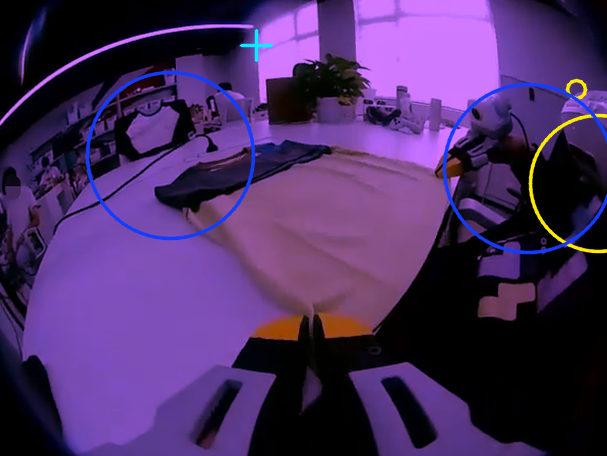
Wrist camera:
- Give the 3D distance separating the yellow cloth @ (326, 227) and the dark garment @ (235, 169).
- ~238mm
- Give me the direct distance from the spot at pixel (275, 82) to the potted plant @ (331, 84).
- Straight line: 294mm.
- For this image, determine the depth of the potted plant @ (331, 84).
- Its depth is about 840mm.
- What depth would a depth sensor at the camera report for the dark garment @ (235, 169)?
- Maybe 359mm.
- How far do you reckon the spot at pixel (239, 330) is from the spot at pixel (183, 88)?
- roughly 5445mm
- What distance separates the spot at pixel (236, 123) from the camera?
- That's 2501mm.
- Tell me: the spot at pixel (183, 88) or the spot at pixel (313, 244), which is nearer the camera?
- It's the spot at pixel (313, 244).
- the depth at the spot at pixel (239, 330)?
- About 118mm from the camera.
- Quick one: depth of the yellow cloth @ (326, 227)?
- 202mm from the camera.
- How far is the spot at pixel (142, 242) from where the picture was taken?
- 200mm from the camera.
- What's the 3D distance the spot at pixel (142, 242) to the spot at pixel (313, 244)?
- roughly 200mm
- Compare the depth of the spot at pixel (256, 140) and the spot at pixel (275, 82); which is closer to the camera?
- The spot at pixel (256, 140) is nearer the lens.
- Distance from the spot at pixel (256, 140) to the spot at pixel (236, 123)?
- Looks like 2309mm.
